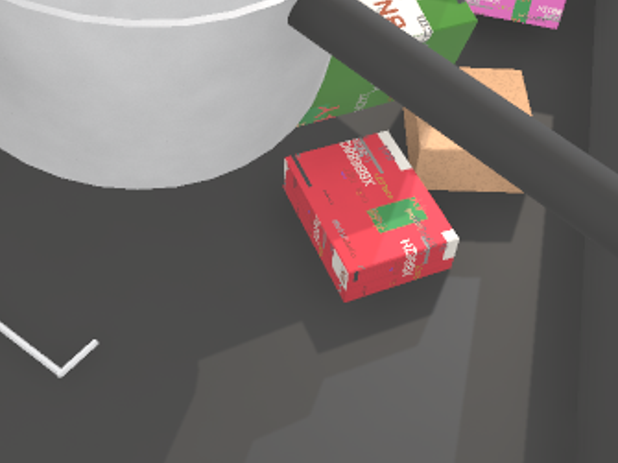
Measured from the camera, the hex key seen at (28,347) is 17 inches away.
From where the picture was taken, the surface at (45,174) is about 21 inches away.
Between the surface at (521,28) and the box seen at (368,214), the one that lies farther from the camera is the surface at (521,28).
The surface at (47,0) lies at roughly 17 inches from the camera.
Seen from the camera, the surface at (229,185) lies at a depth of 21 inches.
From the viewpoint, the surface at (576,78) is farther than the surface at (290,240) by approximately 4 inches.
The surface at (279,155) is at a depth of 21 inches.
